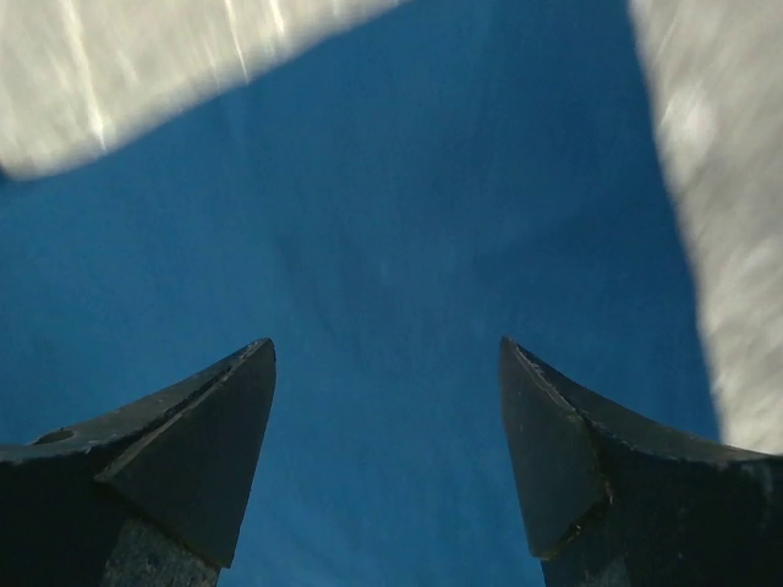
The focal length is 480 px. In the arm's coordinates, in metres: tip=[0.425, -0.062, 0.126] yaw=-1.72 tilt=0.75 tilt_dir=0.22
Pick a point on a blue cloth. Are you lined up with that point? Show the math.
Blue cloth: at (436, 186)
Going straight down, the gripper lands at: (460, 289)
Gap right in the image ≈ -0.013 m
Gap up in the image ≈ 0.054 m
Image right, in the arm's axes = (cos(yaw), sin(yaw)) = (cos(-1.72), sin(-1.72)) = (-0.149, -0.989)
Image up, in the arm's axes = (-sin(yaw), cos(yaw)) = (0.989, -0.149)
Move = gap right * image right + gap up * image up = -0.013 * (-0.149, -0.989) + 0.054 * (0.989, -0.149) = (0.055, 0.005) m
Target = tip + move = (0.425, -0.062) + (0.055, 0.005) = (0.480, -0.057) m
Length of the move = sqrt(0.055^2 + 0.005^2) = 0.055 m
Lined up (within 0.02 m)? 0.055 >= 0.02, so no
